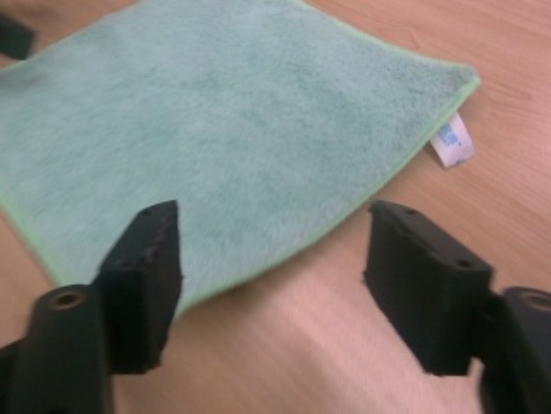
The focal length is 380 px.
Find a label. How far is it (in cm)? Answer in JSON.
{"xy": [453, 140], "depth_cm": 21.0}
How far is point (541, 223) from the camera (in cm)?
18.2
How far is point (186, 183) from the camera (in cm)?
20.7
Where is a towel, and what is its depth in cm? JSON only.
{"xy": [179, 130], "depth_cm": 22.8}
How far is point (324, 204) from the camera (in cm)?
19.5
